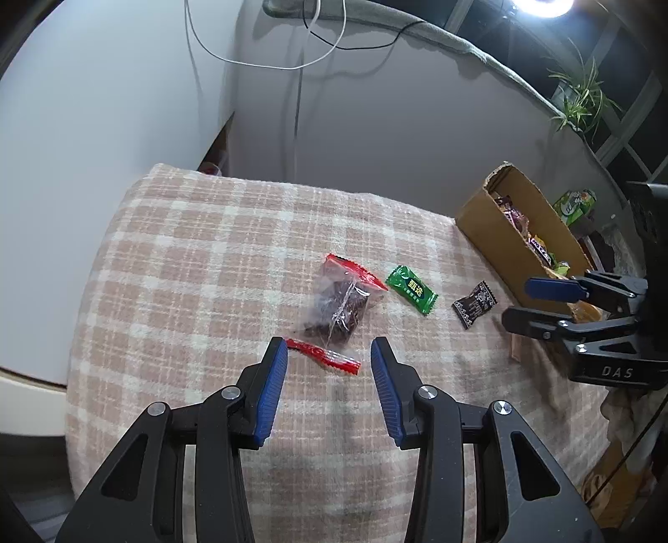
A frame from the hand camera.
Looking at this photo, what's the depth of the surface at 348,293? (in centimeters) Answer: 16.6 cm
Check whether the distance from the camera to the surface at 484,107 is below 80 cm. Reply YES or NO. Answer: YES
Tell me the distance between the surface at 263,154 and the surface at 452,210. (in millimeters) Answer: 621 mm
